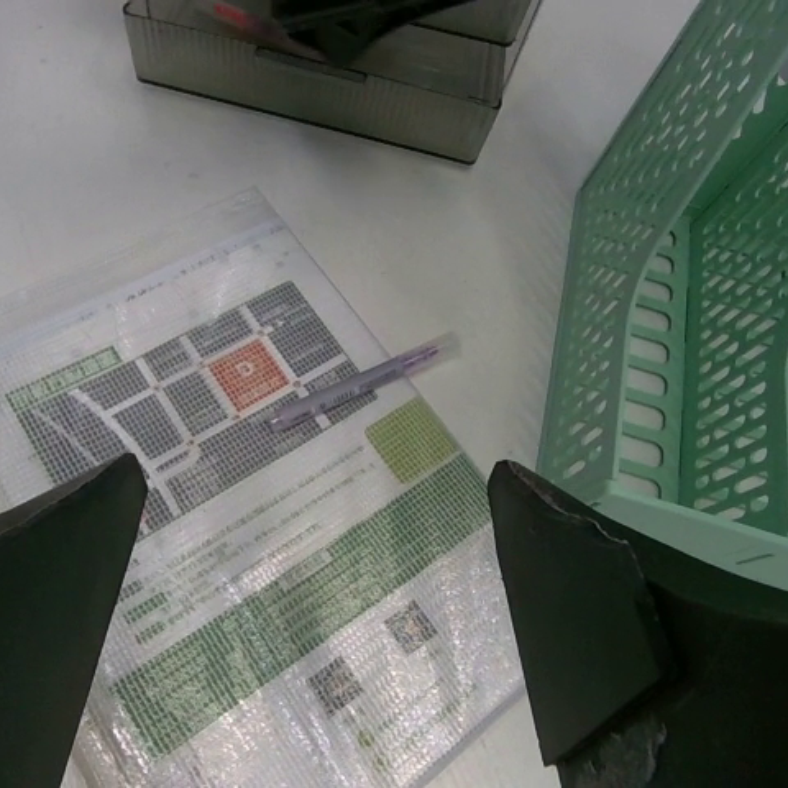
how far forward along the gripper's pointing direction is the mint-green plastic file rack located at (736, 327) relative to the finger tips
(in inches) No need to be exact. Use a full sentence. In the pointing direction, the distance still to close between the jaws and the mint-green plastic file rack located at (736, 327) is 7 inches.
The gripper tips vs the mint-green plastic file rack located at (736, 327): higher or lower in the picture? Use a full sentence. The gripper tips are lower in the picture.
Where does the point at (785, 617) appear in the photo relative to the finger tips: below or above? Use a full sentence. The point at (785, 617) appears below the finger tips in the photo.
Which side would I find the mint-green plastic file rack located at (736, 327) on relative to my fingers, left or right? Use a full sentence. To line up with the mint-green plastic file rack located at (736, 327), the gripper must shift right.
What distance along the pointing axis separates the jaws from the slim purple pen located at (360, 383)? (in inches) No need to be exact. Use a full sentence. The remaining forward travel before the fingers are even with the slim purple pen located at (360, 383) is 6 inches.
